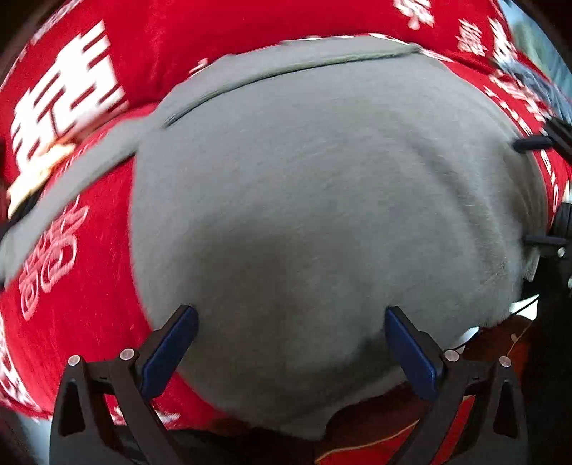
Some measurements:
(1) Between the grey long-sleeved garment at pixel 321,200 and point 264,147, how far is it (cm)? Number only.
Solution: 5.2
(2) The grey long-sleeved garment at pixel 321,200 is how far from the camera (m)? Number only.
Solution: 0.111
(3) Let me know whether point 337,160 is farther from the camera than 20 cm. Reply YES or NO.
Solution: NO
